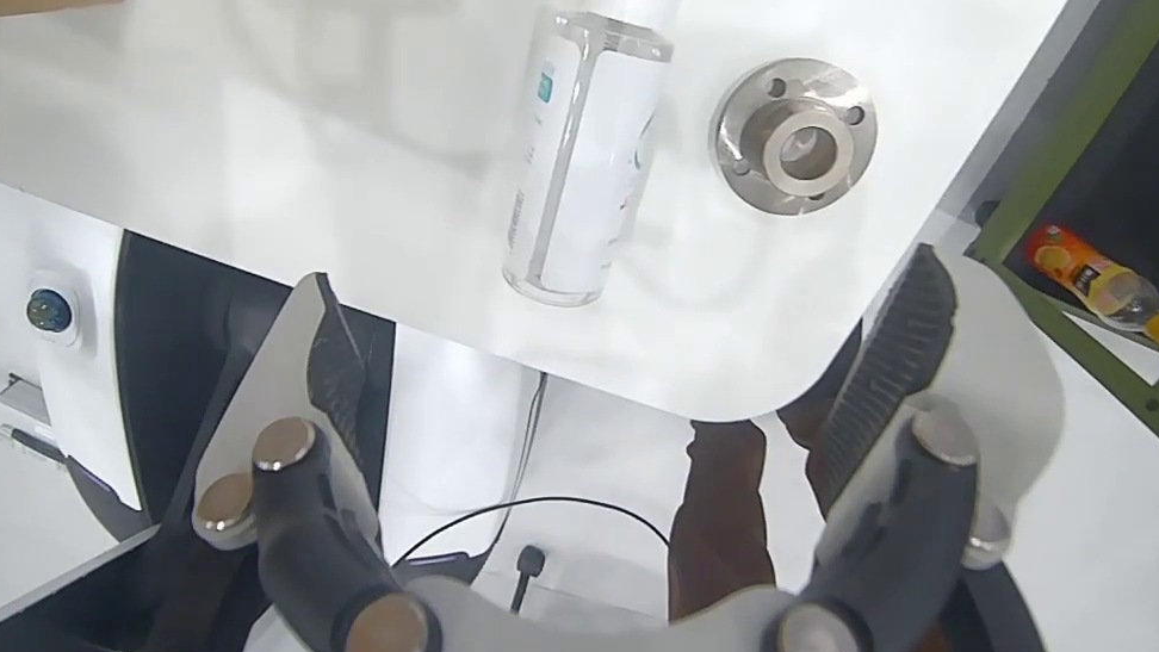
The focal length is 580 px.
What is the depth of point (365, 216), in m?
0.237
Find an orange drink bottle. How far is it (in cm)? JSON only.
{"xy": [1099, 279], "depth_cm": 64.8}
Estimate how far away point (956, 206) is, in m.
0.856
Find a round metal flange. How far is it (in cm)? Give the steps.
Location: (791, 135)
Endpoints: (726, 182), (865, 89)
Span in the image = √((865 - 726)² + (182 - 89)²) = 167 px
Physical span ≈ 5.8 cm
Distance from the camera = focal length · physical span / span in the image = 580 · 5.8 / 167 = 20.1 cm
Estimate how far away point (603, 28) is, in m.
0.174
